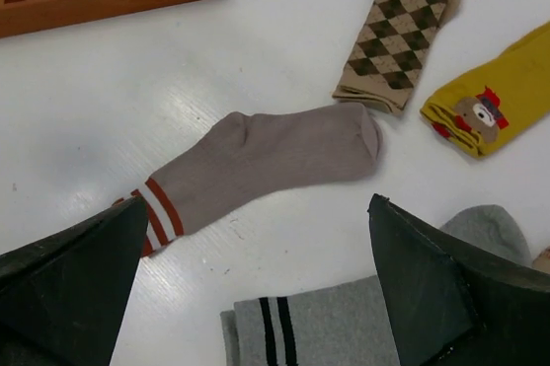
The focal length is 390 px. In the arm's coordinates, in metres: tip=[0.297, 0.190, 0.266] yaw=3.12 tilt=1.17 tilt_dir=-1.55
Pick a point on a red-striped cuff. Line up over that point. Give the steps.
Red-striped cuff: pixel (166, 226)
Spot straight below the gripper: (289, 249)
Error right in the picture ~ -0.130 m
Error up in the picture ~ 0.022 m
Picture right, in the arm's axes = (cos(yaw), sin(yaw)) = (cos(3.12), sin(3.12)) = (-1.000, 0.022)
Picture up, in the arm's axes = (-sin(yaw), cos(yaw)) = (-0.022, -1.000)
Move = error right * picture right + error up * picture up = -0.130 * (-1.000, 0.022) + 0.022 * (-0.022, -1.000) = (0.130, -0.025) m
Goal = tip + move = (0.297, 0.190) + (0.130, -0.025) = (0.427, 0.165) m
Distance to move = sqrt(0.130**2 + (-0.025)**2) = 0.132 m
Lined up before moving (within 0.02 m)? 0.132 >= 0.02, so no
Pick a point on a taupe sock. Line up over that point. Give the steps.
Taupe sock: pixel (256, 155)
Spot straight below the gripper: (289, 249)
Error right in the picture ~ -0.035 m
Error up in the picture ~ 0.096 m
Picture right, in the arm's axes = (cos(yaw), sin(yaw)) = (cos(3.12), sin(3.12)) = (-1.000, 0.022)
Picture up, in the arm's axes = (-sin(yaw), cos(yaw)) = (-0.022, -1.000)
Move = error right * picture right + error up * picture up = -0.035 * (-1.000, 0.022) + 0.096 * (-0.022, -1.000) = (0.033, -0.097) m
Goal = tip + move = (0.297, 0.190) + (0.033, -0.097) = (0.330, 0.093) m
Distance to move = sqrt(0.033**2 + (-0.097)**2) = 0.102 m
Lined up before moving (within 0.02 m)? 0.102 >= 0.02, so no
